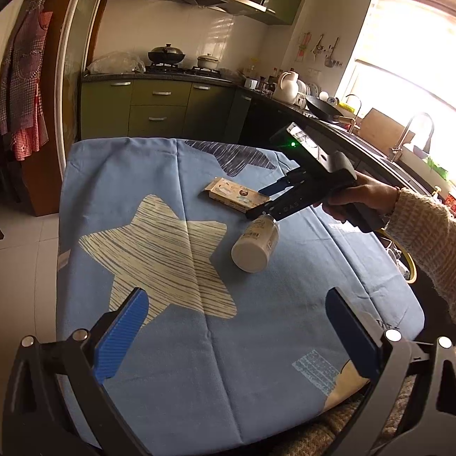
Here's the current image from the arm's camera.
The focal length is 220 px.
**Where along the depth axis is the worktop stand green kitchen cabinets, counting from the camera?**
1.416 m

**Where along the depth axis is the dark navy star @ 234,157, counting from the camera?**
0.496 m

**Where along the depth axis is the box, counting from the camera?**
0.375 m

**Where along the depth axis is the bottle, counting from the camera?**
0.243 m

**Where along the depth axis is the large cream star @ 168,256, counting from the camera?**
0.260 m

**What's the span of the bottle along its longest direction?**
0.079 m

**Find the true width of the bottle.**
0.041 m

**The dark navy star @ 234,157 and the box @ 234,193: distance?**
0.162 m

